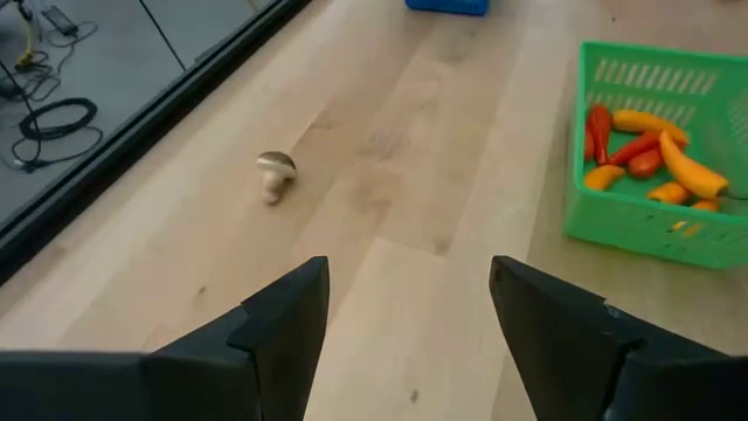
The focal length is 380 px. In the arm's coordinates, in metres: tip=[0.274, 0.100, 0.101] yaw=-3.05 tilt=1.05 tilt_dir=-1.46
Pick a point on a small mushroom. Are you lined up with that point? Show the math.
Small mushroom: at (277, 172)
Spot straight below the gripper: (406, 388)
Gap right in the image ~ -0.082 m
Gap up in the image ~ 0.134 m
Image right, in the arm's axes = (cos(yaw), sin(yaw)) = (cos(-3.05), sin(-3.05)) = (-0.996, -0.091)
Image up, in the arm's axes = (-sin(yaw), cos(yaw)) = (0.091, -0.996)
Move = gap right * image right + gap up * image up = -0.082 * (-0.996, -0.091) + 0.134 * (0.091, -0.996) = (0.094, -0.126) m
Goal = tip + move = (0.274, 0.100) + (0.094, -0.126) = (0.368, -0.026) m
Length of the move = sqrt(0.094**2 + (-0.126)**2) = 0.157 m
Lined up (within 0.02 m)? 0.157 >= 0.02, so no
